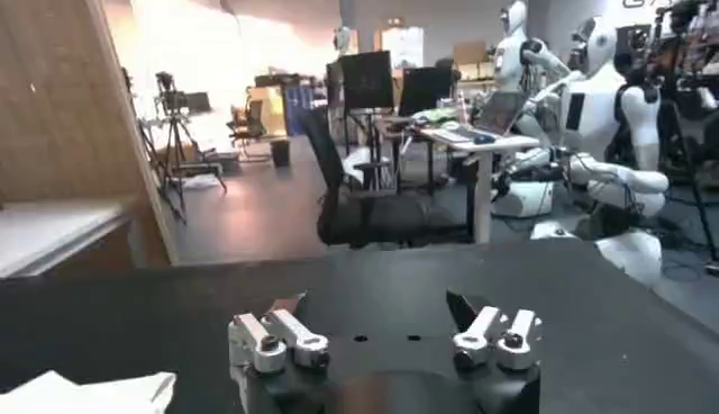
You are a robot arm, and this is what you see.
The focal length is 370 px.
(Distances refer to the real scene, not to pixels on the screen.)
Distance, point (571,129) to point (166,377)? 1.87 metres.
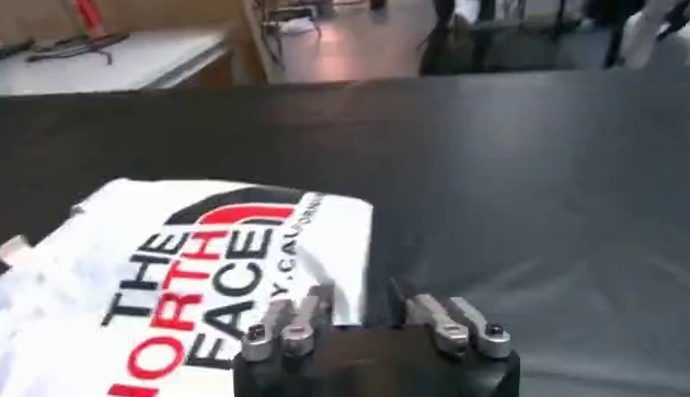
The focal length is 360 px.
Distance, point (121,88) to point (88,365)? 0.77 metres.
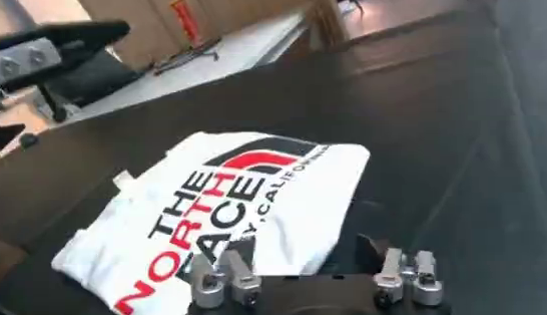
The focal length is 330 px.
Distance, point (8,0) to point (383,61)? 2.50 metres.
